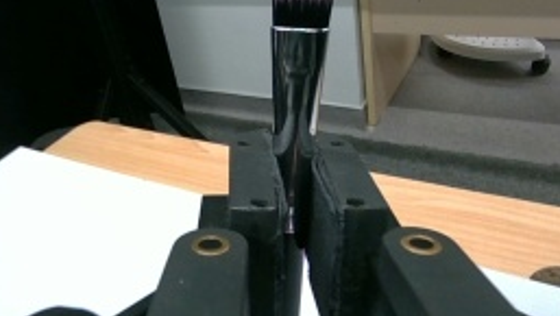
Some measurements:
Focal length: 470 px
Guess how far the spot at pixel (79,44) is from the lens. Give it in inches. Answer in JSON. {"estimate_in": 57.0}
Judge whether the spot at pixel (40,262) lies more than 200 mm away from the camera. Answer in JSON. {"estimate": true}
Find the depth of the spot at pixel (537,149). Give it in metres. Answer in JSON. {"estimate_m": 1.346}
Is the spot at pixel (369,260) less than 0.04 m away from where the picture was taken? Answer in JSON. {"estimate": false}
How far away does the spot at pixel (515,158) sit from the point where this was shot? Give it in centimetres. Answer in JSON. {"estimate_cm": 132.4}
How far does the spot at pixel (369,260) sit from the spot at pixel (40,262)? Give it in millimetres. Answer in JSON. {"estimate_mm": 366}
